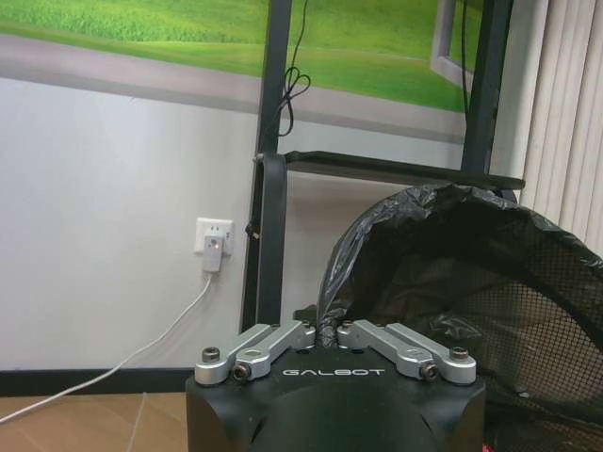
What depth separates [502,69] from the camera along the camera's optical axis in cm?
97.6

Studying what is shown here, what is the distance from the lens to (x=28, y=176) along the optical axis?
0.782 metres

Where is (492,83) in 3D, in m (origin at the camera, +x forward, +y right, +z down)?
(0.874, 0.454, -0.350)

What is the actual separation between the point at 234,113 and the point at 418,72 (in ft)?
1.613

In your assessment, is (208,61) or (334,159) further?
(208,61)

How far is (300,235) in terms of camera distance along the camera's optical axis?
3.086 feet

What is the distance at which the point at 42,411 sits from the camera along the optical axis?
0.778 metres

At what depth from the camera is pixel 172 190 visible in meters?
0.853

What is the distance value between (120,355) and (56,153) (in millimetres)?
479

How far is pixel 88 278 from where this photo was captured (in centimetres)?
83.5

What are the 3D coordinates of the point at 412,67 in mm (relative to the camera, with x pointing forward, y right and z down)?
(953, 286, -423)

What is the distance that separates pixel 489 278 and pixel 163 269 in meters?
0.761

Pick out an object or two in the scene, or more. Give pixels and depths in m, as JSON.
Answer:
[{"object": "plugged-in socket", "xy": [215, 242], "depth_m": 0.860}, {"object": "trash bin", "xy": [490, 282], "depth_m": 0.267}]

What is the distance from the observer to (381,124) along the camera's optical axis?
95.2cm

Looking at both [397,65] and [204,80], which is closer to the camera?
[204,80]

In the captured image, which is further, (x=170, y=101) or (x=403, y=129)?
(x=403, y=129)

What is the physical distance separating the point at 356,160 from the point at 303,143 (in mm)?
322

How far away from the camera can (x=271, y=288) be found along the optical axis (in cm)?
63.3
